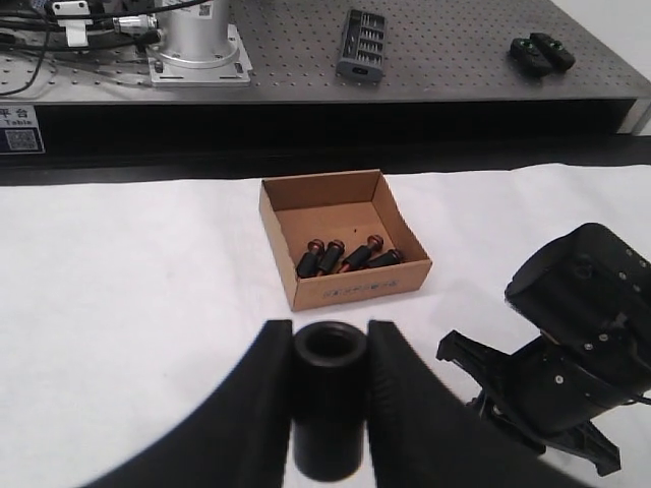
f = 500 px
What's the minimum gripper opening that fits around the box? Reply in plain English.
Answer: That'd be about 157 mm.
Which is more close to camera, the sleeve or the box? Reply in plain English.
Answer: The closer one is the sleeve.
Tell me the distance between the box at (x=355, y=289) and the sleeve at (x=330, y=407). Reply in plain English.
Answer: 413 mm or so.
